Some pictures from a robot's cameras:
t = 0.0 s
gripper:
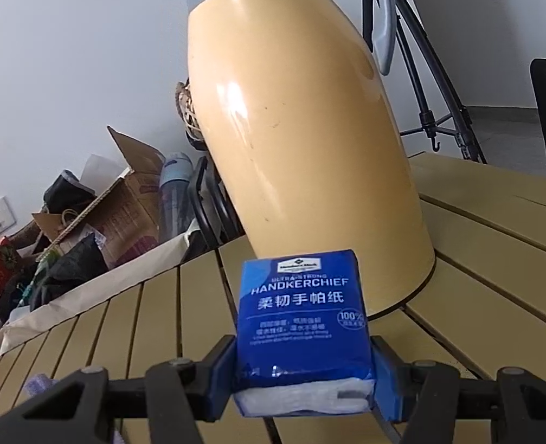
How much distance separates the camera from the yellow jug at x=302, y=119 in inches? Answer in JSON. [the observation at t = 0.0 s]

{"answer_in": 9.4}

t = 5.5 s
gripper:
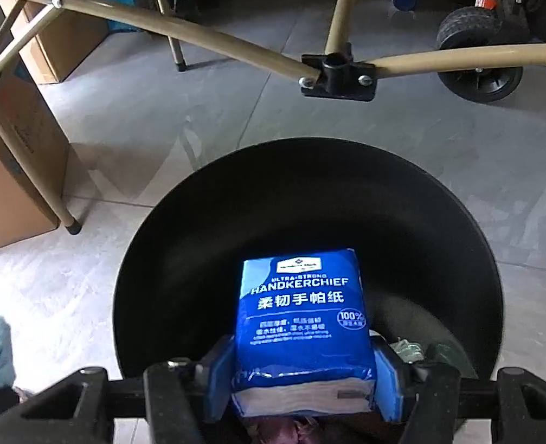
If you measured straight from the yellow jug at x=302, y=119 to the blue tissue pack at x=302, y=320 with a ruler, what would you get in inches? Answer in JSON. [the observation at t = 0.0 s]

{"answer_in": 5.5}

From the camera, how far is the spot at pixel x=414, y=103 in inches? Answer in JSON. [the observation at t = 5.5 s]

{"answer_in": 27.0}

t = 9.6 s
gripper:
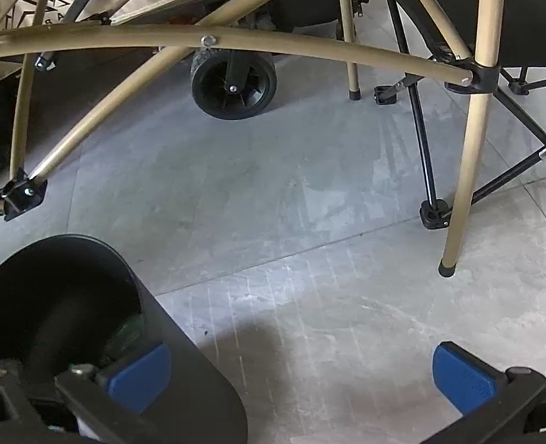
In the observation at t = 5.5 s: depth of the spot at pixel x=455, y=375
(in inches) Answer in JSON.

{"answer_in": 3.3}

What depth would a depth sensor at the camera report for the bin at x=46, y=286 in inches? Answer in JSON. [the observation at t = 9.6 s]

{"answer_in": 13.1}

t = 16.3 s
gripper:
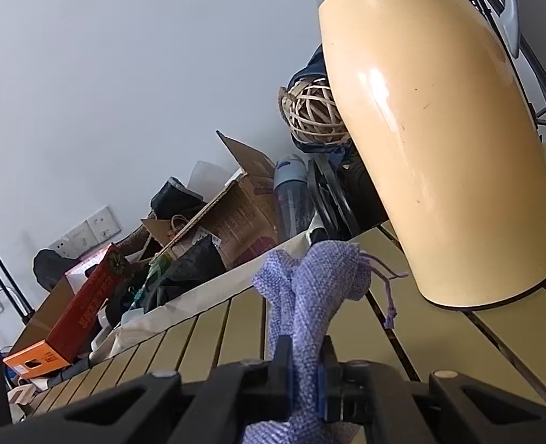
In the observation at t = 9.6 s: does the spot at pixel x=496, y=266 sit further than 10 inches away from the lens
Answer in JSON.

{"answer": true}

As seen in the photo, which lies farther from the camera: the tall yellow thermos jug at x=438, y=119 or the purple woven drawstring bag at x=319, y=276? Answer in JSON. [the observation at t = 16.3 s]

{"answer": "tall yellow thermos jug"}

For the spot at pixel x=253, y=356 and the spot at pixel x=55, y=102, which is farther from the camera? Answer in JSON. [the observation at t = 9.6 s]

{"answer": "spot at pixel x=55, y=102"}

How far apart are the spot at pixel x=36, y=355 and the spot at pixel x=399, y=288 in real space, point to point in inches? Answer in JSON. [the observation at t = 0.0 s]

{"answer_in": 19.3}

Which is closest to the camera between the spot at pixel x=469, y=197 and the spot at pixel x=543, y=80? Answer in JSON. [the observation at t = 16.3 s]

{"answer": "spot at pixel x=469, y=197"}

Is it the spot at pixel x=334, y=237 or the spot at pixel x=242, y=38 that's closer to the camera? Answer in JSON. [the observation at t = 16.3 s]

{"answer": "spot at pixel x=334, y=237"}

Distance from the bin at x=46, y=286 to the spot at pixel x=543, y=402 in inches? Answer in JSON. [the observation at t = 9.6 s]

{"answer_in": 15.0}

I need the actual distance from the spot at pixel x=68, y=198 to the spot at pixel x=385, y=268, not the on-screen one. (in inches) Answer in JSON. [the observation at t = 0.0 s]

{"answer_in": 33.3}

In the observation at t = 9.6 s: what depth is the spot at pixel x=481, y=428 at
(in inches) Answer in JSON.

{"answer_in": 2.3}

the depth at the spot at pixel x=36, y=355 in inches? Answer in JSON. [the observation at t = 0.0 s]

{"answer_in": 18.7}

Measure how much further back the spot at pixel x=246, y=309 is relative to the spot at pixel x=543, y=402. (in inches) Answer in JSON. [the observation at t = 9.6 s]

{"answer_in": 18.5}

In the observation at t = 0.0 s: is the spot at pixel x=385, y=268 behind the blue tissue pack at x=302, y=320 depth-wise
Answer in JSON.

{"answer": true}

